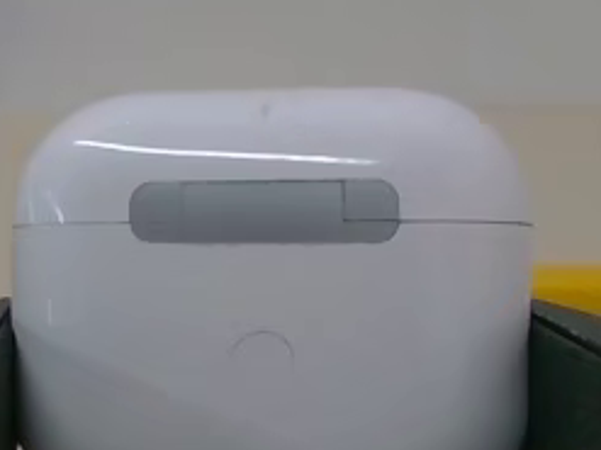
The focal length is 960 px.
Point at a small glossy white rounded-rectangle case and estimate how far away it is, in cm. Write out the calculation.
Position in the image: (271, 305)
Edge pixels: (13, 313), (529, 313)
Size in pixels = 529 − 13 = 516 px
Real size ≈ 4.8 cm
Depth = focal length × real size ÷ size in pixels = 960 × 4.8 ÷ 516 = 8.9 cm
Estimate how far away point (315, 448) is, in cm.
8.5
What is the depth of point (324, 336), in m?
0.086
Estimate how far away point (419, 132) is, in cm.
8.7
